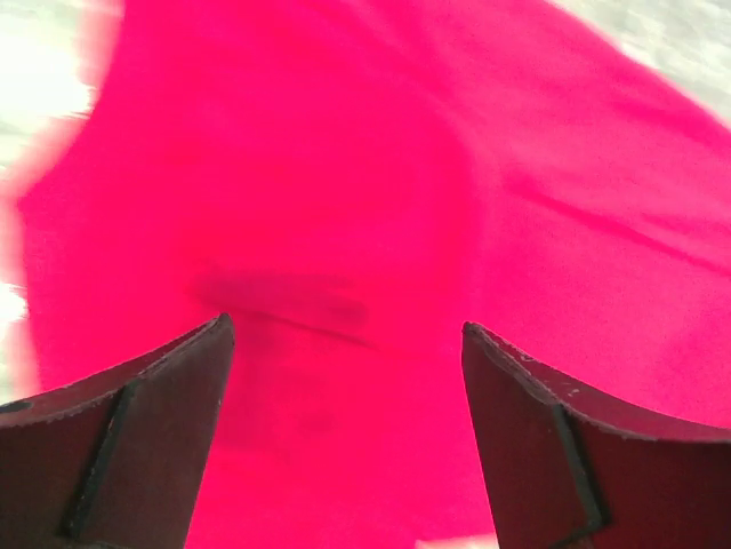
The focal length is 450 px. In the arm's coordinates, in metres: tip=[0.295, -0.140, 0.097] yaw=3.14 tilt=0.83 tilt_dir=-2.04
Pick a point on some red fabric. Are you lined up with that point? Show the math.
Red fabric: at (361, 177)
Where the gripper would land if it went straight down: (280, 289)
Error right in the picture ≈ 0.041 m
Error up in the picture ≈ 0.055 m
Picture right, in the arm's axes = (cos(yaw), sin(yaw)) = (cos(3.14), sin(3.14)) = (-1.000, 0.002)
Picture up, in the arm's axes = (-sin(yaw), cos(yaw)) = (-0.002, -1.000)
Move = error right × picture right + error up × picture up = 0.041 × (-1.000, 0.002) + 0.055 × (-0.002, -1.000) = (-0.041, -0.055) m
Target = tip + move = (0.295, -0.140) + (-0.041, -0.055) = (0.254, -0.195) m
Length of the move = √((-0.041)² + (-0.055)²) = 0.069 m
Lined up (within 0.02 m)? 0.069 ≥ 0.02, so no
